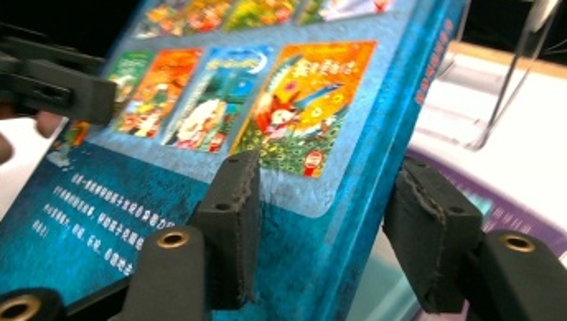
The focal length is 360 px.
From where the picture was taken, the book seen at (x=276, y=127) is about 11.4 cm away.
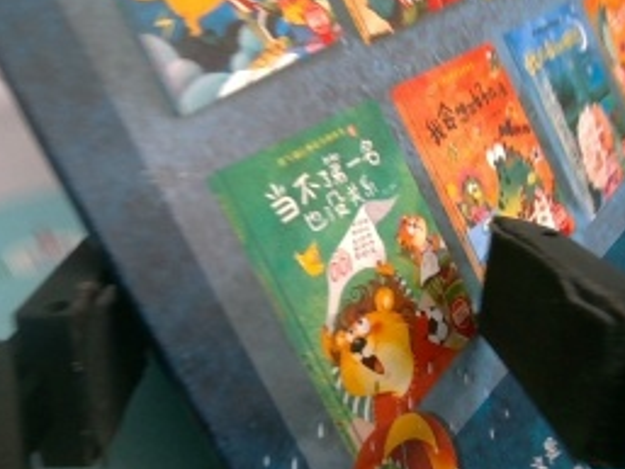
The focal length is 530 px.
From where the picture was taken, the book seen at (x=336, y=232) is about 9.7 cm away.
